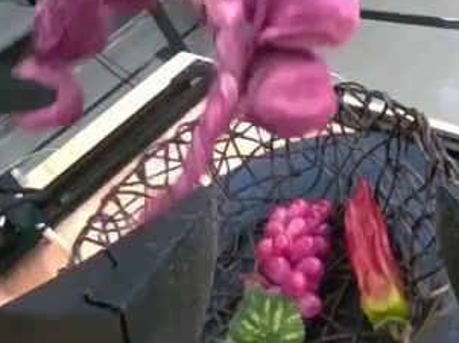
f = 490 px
I'm wondering whether the red pepper located at x=385, y=304 is less wide than 2 in.
Yes
